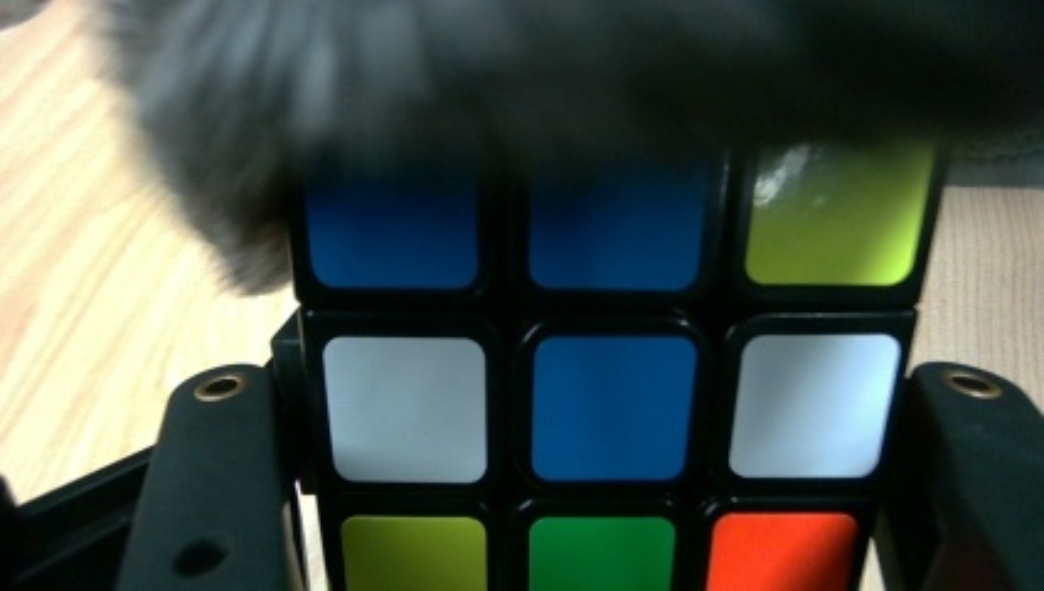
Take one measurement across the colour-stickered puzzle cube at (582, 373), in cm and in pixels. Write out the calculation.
Physical size ≈ 7.3 cm
Edges: (309, 380), (905, 365)
Size in pixels = √((905 − 309)² + (380 − 365)²) = 596 px
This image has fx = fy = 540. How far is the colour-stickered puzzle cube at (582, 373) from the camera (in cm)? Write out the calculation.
Depth = focal length × physical size / size in pixels = 540 × 7.3 / 596 = 6.6 cm
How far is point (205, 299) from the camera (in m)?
0.190
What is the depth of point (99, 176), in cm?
22.7
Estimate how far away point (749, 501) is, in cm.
6.8
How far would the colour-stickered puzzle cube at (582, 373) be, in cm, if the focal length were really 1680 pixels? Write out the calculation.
Depth = focal length × physical size / size in pixels = 1680 × 7.3 / 596 = 20.6 cm
